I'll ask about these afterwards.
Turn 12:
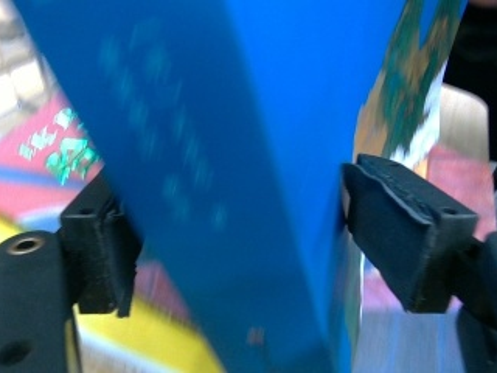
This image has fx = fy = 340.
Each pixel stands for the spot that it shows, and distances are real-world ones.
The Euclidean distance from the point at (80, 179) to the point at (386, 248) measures thirteen centimetres.
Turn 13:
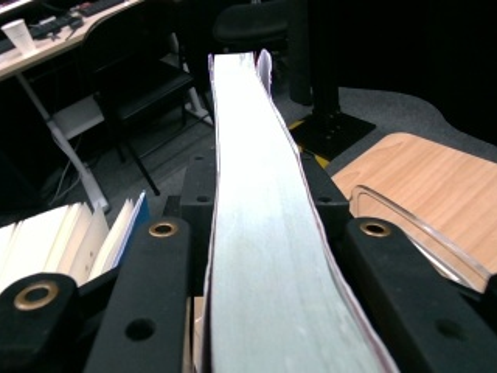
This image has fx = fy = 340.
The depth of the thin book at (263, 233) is eight centimetres.
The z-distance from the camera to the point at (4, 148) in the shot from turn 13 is one hundred twenty-nine centimetres.
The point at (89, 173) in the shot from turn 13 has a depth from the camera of one hundred seventy-six centimetres.
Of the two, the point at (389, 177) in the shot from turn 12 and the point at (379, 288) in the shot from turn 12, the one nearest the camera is the point at (389, 177) in the shot from turn 12.
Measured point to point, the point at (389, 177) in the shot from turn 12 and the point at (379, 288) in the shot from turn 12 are sixteen centimetres apart.
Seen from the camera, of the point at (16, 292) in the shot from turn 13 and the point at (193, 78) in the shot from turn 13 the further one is the point at (193, 78) in the shot from turn 13.
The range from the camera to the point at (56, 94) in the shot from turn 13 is one hundred fifty-seven centimetres.
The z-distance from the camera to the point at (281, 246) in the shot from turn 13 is seven centimetres.
